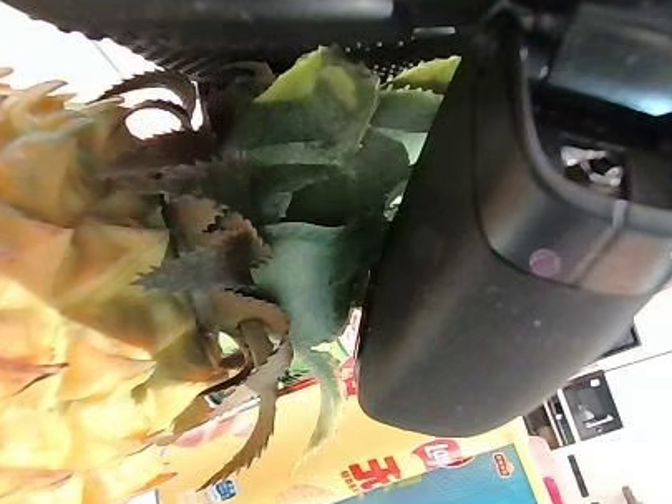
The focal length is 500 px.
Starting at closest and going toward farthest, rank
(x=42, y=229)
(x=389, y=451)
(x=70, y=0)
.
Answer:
(x=70, y=0), (x=42, y=229), (x=389, y=451)

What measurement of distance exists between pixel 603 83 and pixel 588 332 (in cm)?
3.1

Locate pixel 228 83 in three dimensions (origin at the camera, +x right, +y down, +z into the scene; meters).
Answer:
(-0.017, -0.026, 0.078)

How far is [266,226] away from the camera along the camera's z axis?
0.271 feet

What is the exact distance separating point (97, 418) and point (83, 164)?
0.041 m

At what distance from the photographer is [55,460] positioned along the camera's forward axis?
3.26 inches

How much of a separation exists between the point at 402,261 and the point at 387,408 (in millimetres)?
35

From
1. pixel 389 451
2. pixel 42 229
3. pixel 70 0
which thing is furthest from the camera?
pixel 389 451

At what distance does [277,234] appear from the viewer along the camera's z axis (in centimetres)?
8.3

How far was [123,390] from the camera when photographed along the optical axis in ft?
0.276

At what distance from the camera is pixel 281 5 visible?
5.4 centimetres

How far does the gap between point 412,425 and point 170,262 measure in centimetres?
5.5

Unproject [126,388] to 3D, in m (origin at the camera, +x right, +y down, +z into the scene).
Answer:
(-0.034, 0.022, 0.084)

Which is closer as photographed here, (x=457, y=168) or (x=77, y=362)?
(x=457, y=168)

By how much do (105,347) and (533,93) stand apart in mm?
72

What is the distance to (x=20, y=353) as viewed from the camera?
7.6cm

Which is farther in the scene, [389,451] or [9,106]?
[389,451]

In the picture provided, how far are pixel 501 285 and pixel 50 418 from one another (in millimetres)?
70

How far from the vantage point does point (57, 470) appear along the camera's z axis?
83 mm

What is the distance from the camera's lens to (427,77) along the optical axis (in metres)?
0.080

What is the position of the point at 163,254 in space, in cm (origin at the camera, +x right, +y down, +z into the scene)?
(-2.8, 0.0, 8.3)

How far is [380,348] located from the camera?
8.5 cm

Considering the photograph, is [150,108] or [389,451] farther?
[389,451]
